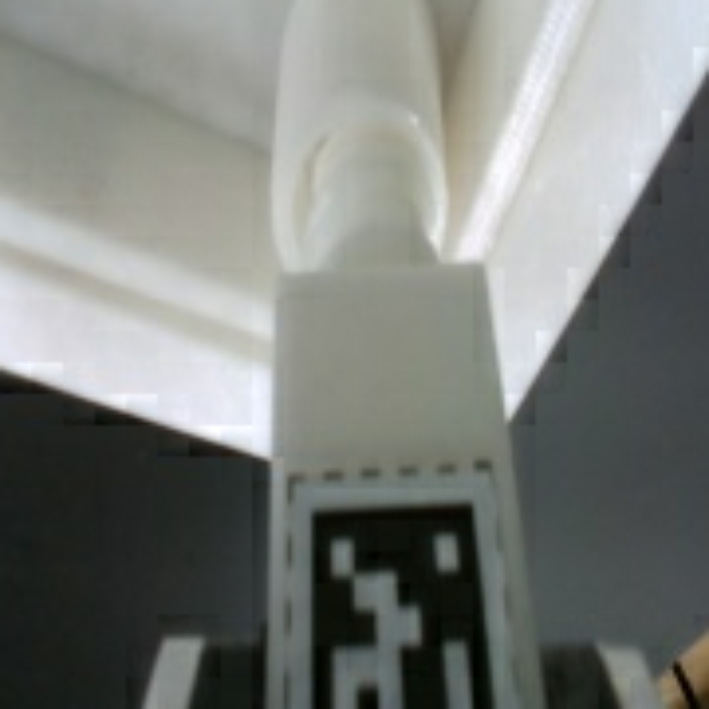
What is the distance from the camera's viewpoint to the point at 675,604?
0.822 ft

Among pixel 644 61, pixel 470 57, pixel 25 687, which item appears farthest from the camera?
pixel 25 687

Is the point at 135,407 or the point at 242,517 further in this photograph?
the point at 242,517

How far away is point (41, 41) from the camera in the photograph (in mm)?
128

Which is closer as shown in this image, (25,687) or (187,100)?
(187,100)

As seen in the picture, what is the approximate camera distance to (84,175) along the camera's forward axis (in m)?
0.122

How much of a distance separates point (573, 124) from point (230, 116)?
0.235ft

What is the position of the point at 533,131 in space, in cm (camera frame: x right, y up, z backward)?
(3.1, 2.1, -10.6)

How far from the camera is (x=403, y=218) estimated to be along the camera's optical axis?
8.8 centimetres

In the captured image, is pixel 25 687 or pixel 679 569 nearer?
pixel 679 569

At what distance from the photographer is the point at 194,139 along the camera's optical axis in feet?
0.444

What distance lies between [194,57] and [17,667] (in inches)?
8.68

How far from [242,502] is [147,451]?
3.3 centimetres

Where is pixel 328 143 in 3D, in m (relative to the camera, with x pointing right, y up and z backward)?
(-0.004, 0.020, -0.103)

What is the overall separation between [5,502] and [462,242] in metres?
0.176

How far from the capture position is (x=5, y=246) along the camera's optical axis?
11.9 centimetres

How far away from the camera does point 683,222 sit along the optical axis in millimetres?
158

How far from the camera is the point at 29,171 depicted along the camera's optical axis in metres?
0.118

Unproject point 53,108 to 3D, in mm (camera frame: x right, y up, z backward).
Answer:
(-60, 28, -125)

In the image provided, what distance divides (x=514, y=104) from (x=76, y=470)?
163 mm

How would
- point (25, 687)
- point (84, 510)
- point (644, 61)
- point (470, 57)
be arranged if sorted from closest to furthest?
point (644, 61) < point (470, 57) < point (84, 510) < point (25, 687)

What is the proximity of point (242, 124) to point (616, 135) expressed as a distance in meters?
0.076

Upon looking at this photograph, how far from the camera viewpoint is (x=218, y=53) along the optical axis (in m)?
0.129
